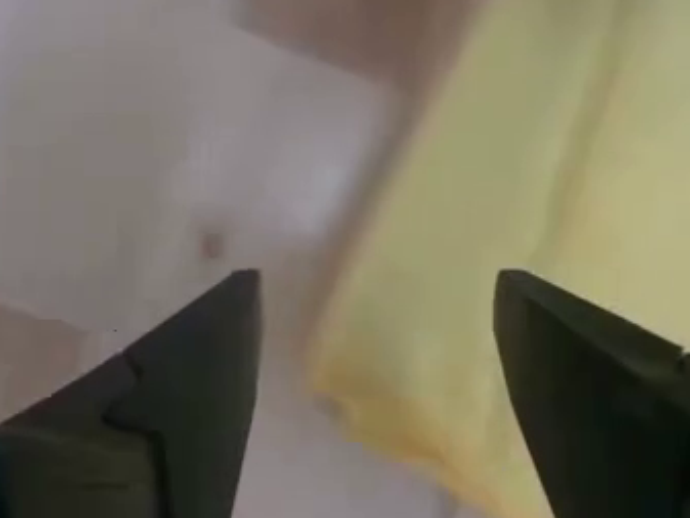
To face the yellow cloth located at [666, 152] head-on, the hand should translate eight centimetres to the right and zero centimetres up.
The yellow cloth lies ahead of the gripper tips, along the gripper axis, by seven centimetres.
